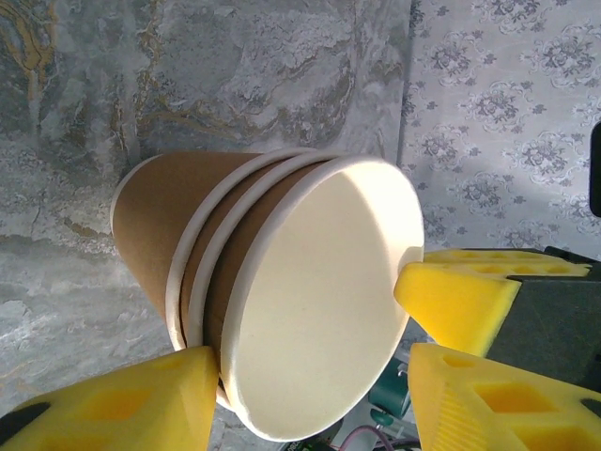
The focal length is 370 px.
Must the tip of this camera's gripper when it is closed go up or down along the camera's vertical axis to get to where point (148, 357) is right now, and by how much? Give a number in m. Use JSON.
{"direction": "down", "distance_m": 0.038}

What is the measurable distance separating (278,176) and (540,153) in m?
0.480

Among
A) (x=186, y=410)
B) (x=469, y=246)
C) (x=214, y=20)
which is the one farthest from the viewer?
(x=469, y=246)

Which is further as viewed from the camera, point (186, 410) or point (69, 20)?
point (69, 20)

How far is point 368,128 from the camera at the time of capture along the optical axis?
1.248 ft

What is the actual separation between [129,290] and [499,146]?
476 mm

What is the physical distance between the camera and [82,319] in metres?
0.167

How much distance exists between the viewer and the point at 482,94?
18.69 inches

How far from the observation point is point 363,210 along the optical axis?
0.132 m

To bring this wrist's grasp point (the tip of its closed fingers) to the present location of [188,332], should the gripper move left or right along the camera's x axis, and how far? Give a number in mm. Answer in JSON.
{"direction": "left", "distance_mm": 31}

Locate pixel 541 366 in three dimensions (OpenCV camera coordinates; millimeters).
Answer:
(77, 46, 119)

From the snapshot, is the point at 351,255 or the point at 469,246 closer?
the point at 351,255

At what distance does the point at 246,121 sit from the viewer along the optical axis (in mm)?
229

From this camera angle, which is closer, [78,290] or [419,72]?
[78,290]

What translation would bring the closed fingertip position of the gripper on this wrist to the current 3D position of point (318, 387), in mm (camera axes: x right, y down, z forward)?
(4, 22, 37)

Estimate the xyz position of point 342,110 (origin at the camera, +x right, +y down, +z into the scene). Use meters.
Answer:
(0.033, -0.102, 0.326)

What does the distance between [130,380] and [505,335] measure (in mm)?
110

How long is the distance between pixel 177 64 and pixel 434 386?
178 millimetres

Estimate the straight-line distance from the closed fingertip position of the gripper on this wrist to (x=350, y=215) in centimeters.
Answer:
5.6

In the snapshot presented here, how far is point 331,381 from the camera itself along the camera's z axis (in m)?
0.133

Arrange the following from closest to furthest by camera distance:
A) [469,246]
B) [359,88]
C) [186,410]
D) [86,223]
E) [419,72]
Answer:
1. [186,410]
2. [86,223]
3. [359,88]
4. [419,72]
5. [469,246]

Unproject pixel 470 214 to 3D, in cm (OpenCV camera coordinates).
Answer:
(23.8, -1.6, 52.9)

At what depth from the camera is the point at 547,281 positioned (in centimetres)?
11.5

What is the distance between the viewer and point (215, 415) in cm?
26.5

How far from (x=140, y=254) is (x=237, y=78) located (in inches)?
5.27

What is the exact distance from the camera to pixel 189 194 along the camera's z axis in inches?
4.30

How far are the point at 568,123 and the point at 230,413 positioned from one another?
1.580 feet
